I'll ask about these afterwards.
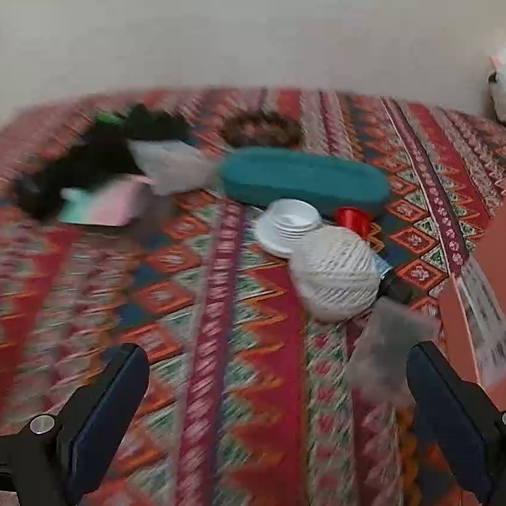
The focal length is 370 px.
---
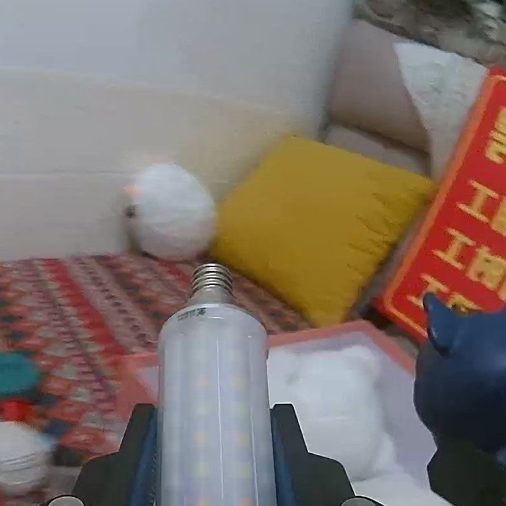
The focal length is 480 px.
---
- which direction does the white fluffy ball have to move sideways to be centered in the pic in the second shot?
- right
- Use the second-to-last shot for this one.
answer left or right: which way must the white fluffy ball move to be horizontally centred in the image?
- left
